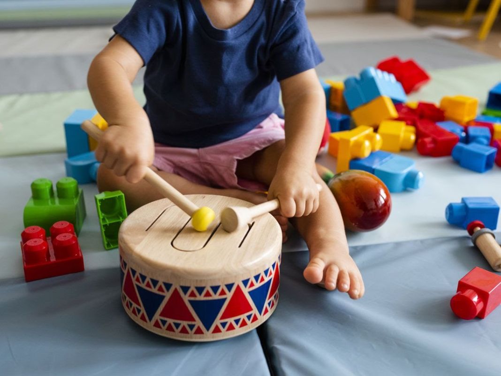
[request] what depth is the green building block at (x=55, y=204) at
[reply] 106.4 cm
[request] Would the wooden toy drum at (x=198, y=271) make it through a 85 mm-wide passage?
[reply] no
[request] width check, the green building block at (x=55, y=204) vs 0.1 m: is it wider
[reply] no
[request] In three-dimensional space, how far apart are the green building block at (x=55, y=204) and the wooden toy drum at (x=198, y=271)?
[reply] 29.1 cm
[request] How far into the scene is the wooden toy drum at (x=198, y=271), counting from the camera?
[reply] 84.7 cm
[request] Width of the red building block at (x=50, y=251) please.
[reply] 6.4 cm
